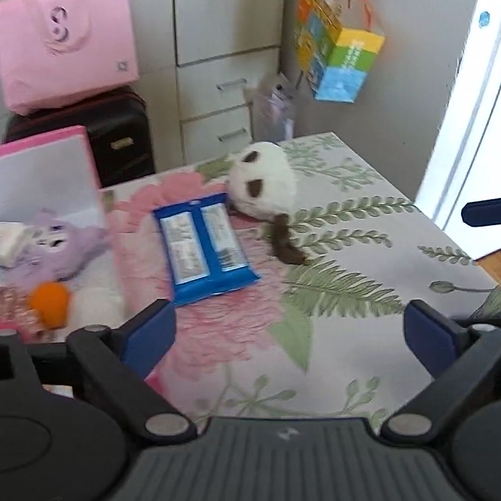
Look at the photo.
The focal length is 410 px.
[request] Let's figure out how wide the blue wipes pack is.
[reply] about 7.1 cm
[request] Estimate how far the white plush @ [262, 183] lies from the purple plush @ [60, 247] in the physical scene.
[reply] about 20.8 cm
